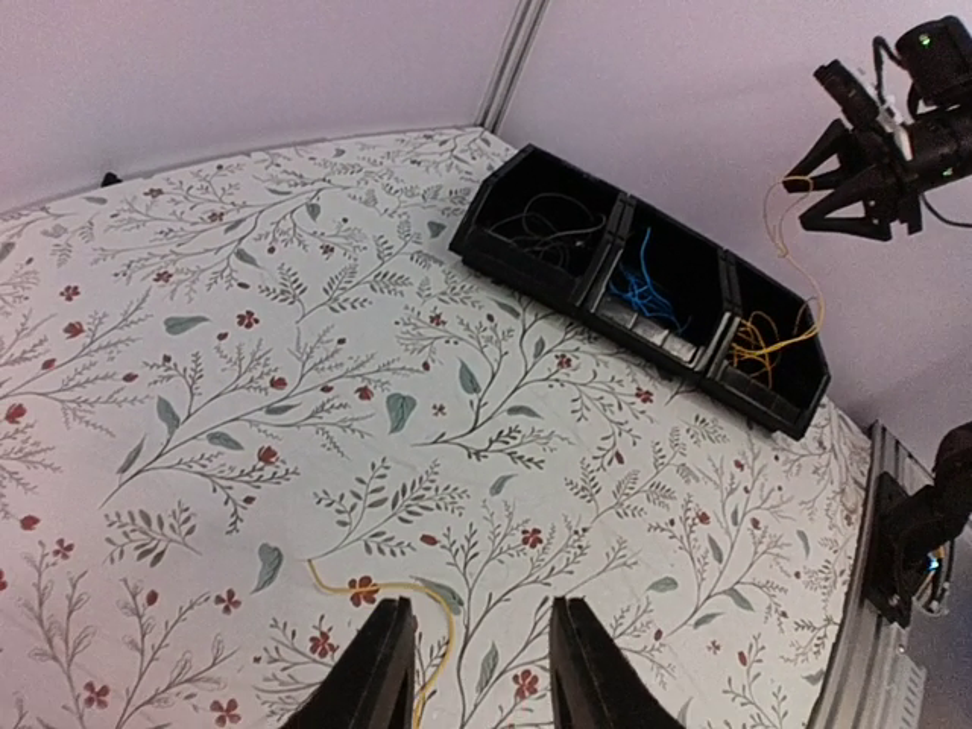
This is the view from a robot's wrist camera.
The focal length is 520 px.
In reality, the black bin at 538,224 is 12 centimeters wide.
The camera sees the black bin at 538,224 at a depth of 54 centimeters.
